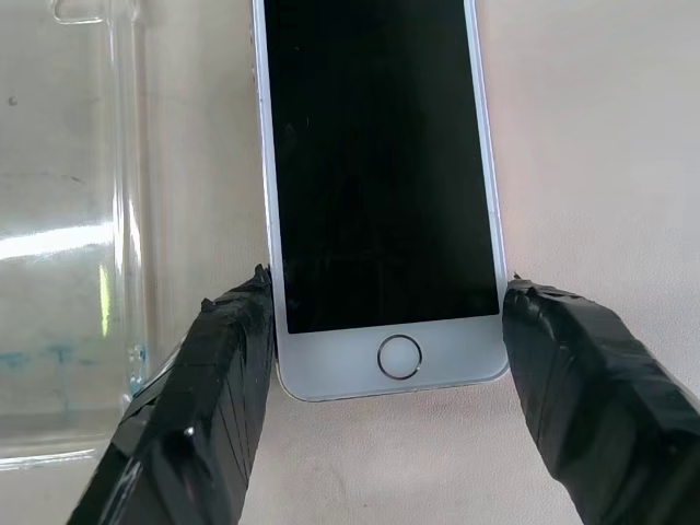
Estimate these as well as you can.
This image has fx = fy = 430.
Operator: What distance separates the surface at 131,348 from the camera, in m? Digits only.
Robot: 0.100
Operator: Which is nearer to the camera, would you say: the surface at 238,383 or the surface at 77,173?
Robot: surface at 238,383
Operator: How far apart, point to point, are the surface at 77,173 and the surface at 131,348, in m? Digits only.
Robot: 0.045
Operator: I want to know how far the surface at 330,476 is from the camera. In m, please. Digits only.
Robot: 0.097
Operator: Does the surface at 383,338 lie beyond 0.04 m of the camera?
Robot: Yes.
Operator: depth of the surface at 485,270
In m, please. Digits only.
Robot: 0.097
